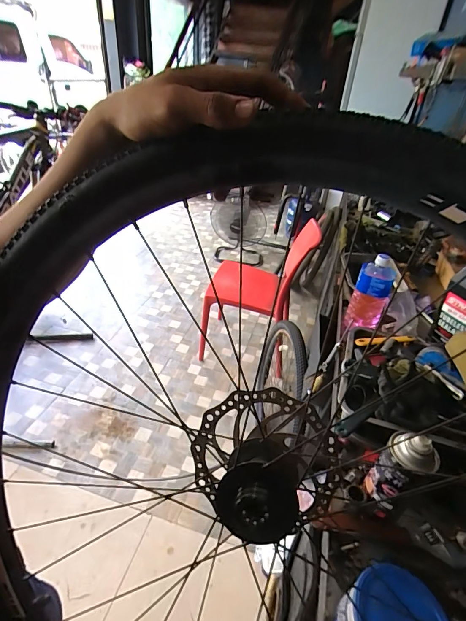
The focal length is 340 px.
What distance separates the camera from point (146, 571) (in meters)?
1.128

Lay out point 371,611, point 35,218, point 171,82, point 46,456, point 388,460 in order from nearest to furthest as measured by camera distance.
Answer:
point 171,82
point 35,218
point 371,611
point 388,460
point 46,456

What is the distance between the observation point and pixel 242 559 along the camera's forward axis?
3.888ft

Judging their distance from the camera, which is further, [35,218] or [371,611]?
[371,611]

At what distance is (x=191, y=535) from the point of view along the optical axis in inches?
48.42

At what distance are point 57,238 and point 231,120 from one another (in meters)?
0.185

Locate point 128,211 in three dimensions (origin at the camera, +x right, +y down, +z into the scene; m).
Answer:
(-0.093, -0.088, 0.299)

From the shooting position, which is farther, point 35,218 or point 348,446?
point 348,446

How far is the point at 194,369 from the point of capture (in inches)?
76.12

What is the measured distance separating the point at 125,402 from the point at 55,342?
687 mm

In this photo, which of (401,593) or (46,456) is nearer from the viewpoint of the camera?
(401,593)

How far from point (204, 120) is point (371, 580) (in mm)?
511

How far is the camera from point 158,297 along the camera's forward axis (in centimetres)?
250.7

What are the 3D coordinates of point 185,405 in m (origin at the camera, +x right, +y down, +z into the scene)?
(-0.246, 0.496, 1.761)

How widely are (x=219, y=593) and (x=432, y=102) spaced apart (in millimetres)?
2758

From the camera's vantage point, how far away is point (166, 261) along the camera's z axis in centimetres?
291.3

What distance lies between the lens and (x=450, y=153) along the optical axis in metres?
0.240

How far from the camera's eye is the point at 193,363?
1.966 metres

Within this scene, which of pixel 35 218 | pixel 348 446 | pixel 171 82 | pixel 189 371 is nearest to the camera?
pixel 171 82

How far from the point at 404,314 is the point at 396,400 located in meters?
0.364

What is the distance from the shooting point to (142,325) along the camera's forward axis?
2226 mm

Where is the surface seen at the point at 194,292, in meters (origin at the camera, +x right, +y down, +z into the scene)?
(-0.285, -0.132, 2.482)

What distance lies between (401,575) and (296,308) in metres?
2.161
